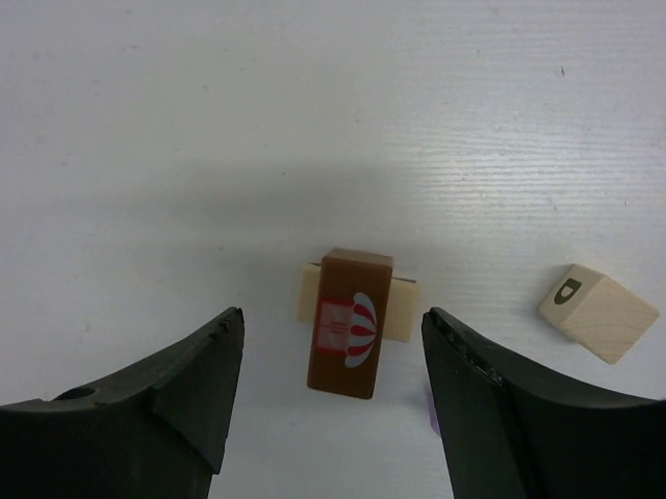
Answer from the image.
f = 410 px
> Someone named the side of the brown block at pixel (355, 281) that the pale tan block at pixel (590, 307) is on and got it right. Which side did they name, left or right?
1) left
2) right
2)
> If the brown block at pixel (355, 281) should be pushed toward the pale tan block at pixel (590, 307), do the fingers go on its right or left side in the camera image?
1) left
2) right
1)
